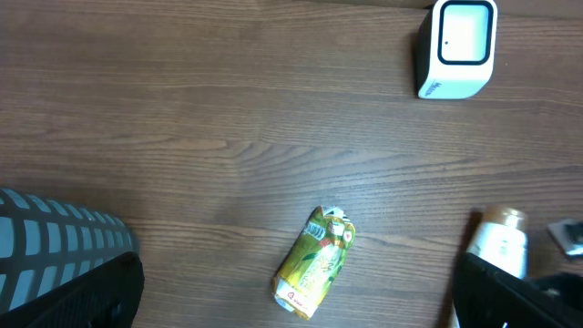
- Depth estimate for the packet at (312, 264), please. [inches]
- roughly 14.3 in
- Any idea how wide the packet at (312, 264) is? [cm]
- roughly 6.5 cm
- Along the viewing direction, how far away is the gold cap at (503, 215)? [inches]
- roughly 15.3 in
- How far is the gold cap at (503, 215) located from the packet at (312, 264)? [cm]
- roughly 26.2 cm
